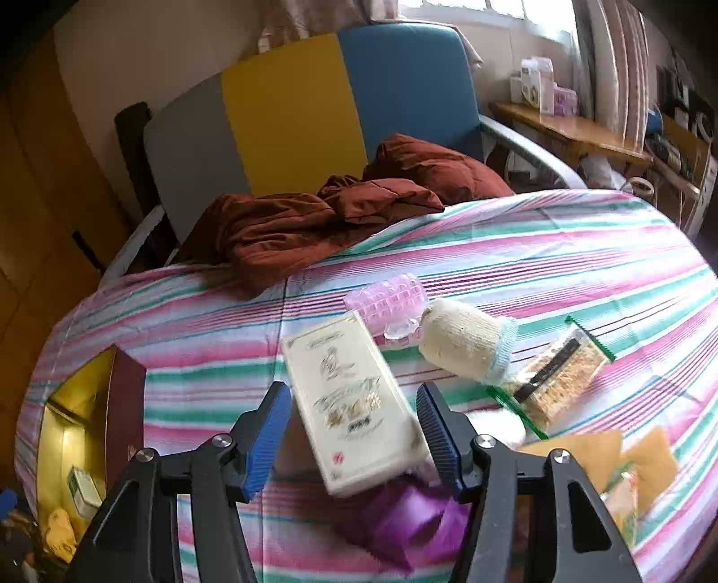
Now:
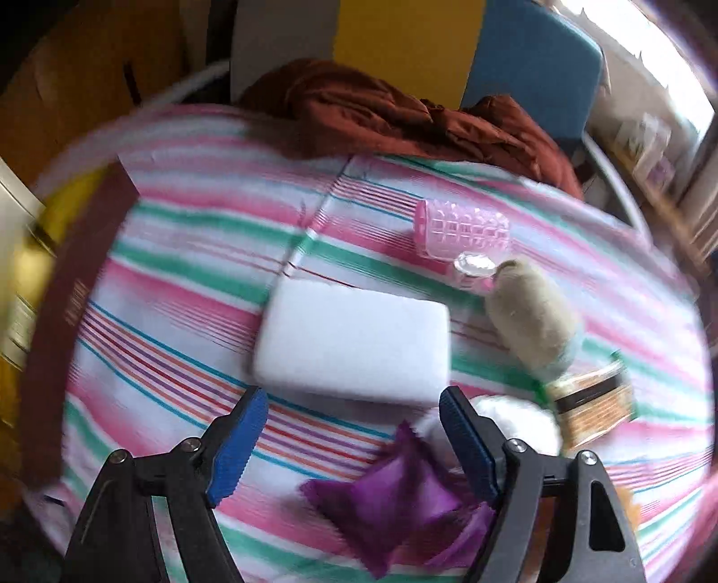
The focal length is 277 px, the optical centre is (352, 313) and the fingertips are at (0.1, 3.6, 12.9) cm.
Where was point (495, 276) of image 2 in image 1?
[420, 327]
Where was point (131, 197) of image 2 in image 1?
[140, 372]
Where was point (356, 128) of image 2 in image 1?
[279, 254]
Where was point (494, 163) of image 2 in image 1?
[398, 219]
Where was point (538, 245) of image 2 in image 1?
[460, 269]
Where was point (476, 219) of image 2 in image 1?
[389, 291]
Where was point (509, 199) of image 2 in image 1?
[423, 242]
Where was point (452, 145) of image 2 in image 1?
[357, 226]
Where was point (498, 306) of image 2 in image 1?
[429, 351]
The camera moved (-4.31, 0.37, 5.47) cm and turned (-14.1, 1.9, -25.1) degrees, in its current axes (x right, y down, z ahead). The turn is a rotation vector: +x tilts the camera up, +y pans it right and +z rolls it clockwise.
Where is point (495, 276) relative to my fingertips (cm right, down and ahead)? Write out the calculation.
Match in image 1: (420, 327)
Lens distortion: too large to triangulate
Depth by eye ≈ 15.6 cm
Right of the camera ≈ 9.0 cm
Down from the camera ≈ -2.4 cm
From the fingertips = (right, down, depth) − fingertips = (9.0, -2.4, 15.6) − (0.1, 3.6, 12.9) = (8.9, -6.0, 2.7) cm
Between the fingers? no
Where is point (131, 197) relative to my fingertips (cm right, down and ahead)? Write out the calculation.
Match in image 1: (140, 372)
Lens distortion: too large to triangulate
Depth by eye ≈ 18.4 cm
Right of the camera ≈ -21.2 cm
Down from the camera ≈ -11.1 cm
From the fingertips = (right, down, depth) − fingertips = (-21.2, -11.1, 18.4) − (0.1, 3.6, 12.9) = (-21.3, -14.7, 5.5) cm
Between the fingers? no
